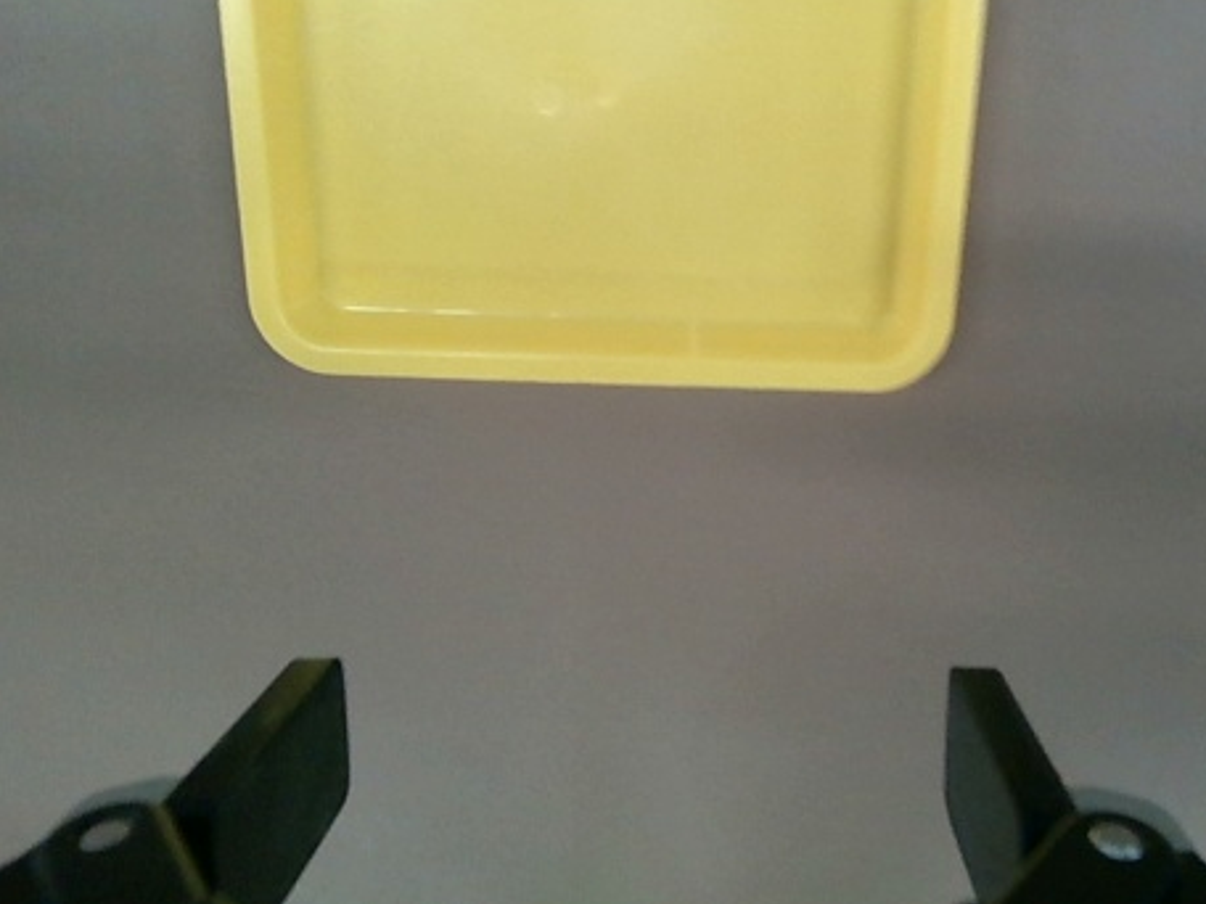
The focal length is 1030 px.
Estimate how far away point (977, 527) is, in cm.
53.8
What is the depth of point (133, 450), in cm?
52.8
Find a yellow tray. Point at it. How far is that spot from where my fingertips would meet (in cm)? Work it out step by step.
Where the fingertips would meet: at (656, 685), depth ≈ 16.4 cm
Yellow tray: at (601, 59), depth ≈ 47.5 cm
Forward = object depth - fingertip depth = 47.5 - 16.4 = 31.1 cm
Right of the fingertips ≈ -4.6 cm
Down from the fingertips ≈ -17.8 cm
Total distance = sqrt(forward^2 + right^2 + down^2) = sqrt(31.1^2 + (-4.6)^2 + (-17.8)^2) = 36.1 cm
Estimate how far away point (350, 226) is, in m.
0.50
